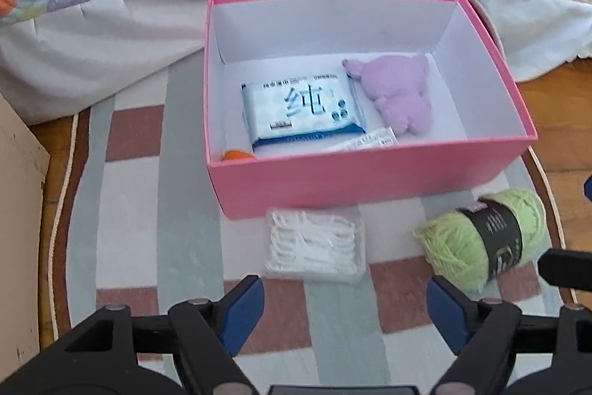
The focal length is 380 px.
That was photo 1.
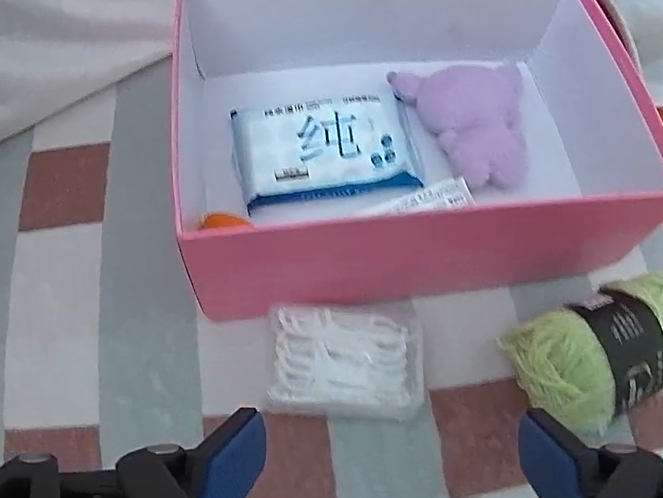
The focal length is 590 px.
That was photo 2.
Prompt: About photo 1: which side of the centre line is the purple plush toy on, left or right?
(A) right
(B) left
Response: A

